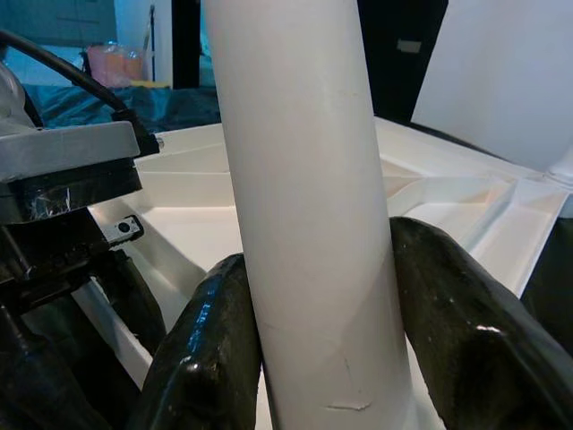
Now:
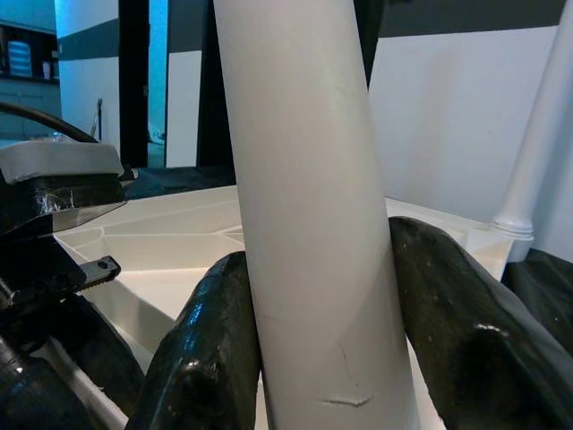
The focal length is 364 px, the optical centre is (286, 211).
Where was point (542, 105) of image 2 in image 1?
out of view
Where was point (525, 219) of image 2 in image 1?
out of view
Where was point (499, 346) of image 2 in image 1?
on the gripper
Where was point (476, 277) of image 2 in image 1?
on the gripper
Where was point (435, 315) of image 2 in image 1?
on the gripper
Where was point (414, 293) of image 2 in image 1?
on the gripper
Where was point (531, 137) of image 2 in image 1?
out of view
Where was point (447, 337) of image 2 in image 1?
on the gripper
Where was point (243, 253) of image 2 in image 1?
on the gripper
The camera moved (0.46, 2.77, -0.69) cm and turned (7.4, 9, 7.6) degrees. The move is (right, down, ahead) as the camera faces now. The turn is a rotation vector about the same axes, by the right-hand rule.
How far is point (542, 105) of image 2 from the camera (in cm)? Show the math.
Match in image 1: out of view, so can't triangulate
Estimated depth: about 48.2 cm
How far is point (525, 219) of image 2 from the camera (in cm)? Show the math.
Match in image 1: out of view, so can't triangulate
Estimated depth: about 49.8 cm
